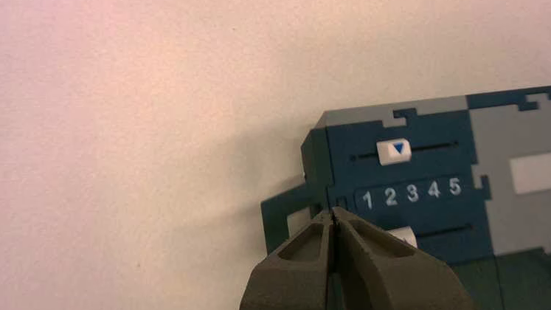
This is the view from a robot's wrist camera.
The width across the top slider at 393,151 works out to 2.0cm.
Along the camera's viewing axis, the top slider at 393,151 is 19.2cm out.
